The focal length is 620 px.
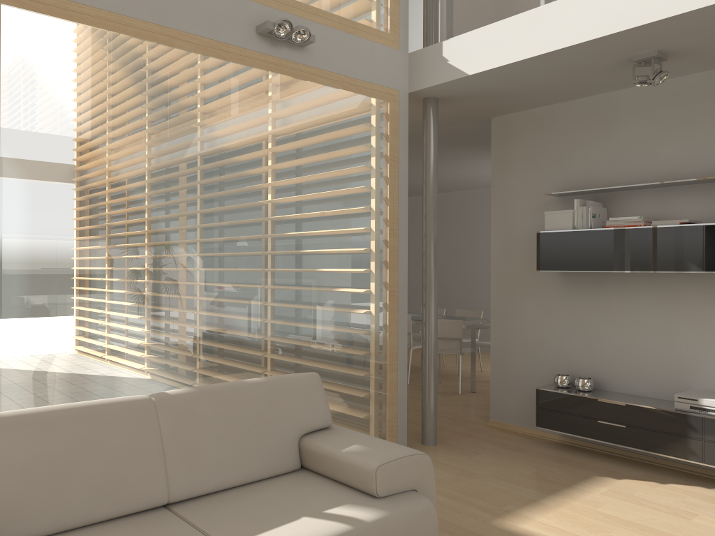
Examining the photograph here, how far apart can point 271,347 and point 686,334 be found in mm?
2806

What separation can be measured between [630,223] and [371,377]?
210 centimetres

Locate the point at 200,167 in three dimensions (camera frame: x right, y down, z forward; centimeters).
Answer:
(-90, -58, 356)

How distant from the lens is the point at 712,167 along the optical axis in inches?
162

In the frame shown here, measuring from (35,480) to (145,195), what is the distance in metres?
1.64

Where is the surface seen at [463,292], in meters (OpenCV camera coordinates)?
(1.80, 0.41, 10.48)

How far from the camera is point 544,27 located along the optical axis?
12.5 ft

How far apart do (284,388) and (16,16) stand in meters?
2.17

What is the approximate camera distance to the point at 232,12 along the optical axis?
12.1 feet

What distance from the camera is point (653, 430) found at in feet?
13.4

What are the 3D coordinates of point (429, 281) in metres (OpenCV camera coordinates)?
(0.55, 0.11, 4.79)

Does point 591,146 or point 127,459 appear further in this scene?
point 591,146

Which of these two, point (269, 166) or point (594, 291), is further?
point (594, 291)

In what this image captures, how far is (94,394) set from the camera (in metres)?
3.17

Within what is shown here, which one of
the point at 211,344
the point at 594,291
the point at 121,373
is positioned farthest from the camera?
the point at 594,291

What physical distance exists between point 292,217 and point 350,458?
1798mm

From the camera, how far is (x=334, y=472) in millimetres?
2716

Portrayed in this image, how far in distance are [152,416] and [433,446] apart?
2781 mm

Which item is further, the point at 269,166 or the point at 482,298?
the point at 482,298

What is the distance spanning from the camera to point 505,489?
3.85 meters

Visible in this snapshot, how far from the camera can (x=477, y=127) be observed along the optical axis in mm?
5812

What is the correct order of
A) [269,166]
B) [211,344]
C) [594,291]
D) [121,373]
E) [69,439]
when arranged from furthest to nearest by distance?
[594,291] > [269,166] > [211,344] > [121,373] > [69,439]

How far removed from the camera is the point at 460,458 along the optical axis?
4.48 metres
